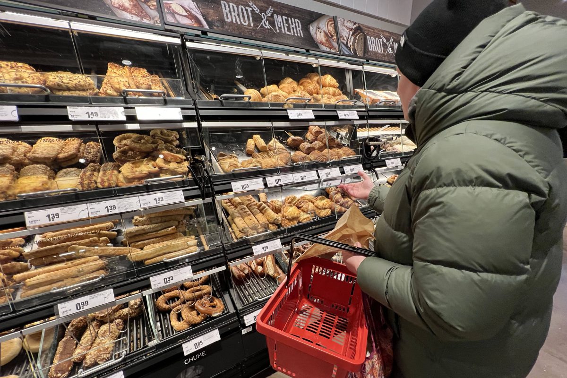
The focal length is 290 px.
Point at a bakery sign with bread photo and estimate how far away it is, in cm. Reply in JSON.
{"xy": [366, 40], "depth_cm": 191.4}
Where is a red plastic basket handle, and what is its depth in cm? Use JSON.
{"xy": [323, 242], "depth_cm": 82.8}
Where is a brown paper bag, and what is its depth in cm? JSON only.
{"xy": [344, 235], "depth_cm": 95.5}
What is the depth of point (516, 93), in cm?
59.2
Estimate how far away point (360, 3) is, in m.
2.322
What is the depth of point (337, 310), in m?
1.021
